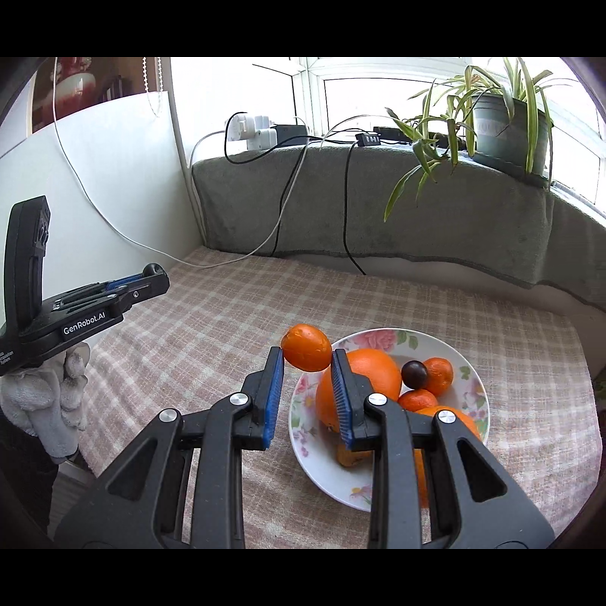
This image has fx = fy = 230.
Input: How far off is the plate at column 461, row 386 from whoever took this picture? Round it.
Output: approximately 17 centimetres
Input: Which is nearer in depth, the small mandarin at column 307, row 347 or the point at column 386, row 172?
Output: the small mandarin at column 307, row 347
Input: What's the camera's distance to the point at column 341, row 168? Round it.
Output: approximately 29 centimetres
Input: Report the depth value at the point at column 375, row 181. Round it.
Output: approximately 28 centimetres
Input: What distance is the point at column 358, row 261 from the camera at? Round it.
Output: approximately 37 centimetres
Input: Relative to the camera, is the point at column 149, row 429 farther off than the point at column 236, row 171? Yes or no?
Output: no
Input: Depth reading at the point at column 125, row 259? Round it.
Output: approximately 34 centimetres
